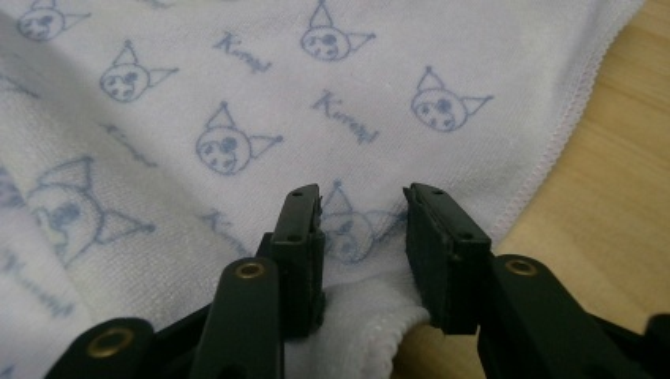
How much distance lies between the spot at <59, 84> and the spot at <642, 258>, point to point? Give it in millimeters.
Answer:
219 millimeters.
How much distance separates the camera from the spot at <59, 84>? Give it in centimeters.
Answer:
13.5 centimeters.
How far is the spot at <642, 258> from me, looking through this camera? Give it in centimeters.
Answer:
11.0 centimeters.
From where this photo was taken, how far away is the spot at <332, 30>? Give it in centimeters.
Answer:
14.3 centimeters.
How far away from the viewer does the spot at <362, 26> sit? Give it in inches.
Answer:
5.7 inches.
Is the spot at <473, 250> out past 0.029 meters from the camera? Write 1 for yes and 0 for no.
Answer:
1
